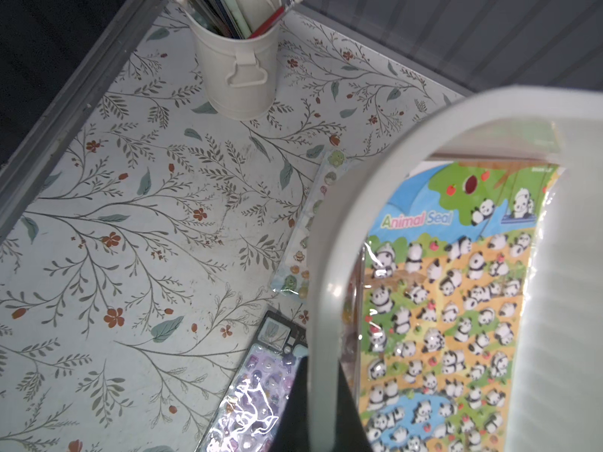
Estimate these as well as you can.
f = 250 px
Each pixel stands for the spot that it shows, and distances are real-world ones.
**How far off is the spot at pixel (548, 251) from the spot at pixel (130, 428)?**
35.5 centimetres

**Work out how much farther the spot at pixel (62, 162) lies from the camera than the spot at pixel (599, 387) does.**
18.4 centimetres

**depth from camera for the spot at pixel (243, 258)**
30.1 centimetres

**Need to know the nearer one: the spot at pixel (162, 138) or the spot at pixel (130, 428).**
the spot at pixel (130, 428)

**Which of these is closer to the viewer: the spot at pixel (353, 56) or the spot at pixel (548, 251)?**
the spot at pixel (548, 251)

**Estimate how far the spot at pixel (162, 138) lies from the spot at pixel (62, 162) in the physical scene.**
10.2 centimetres

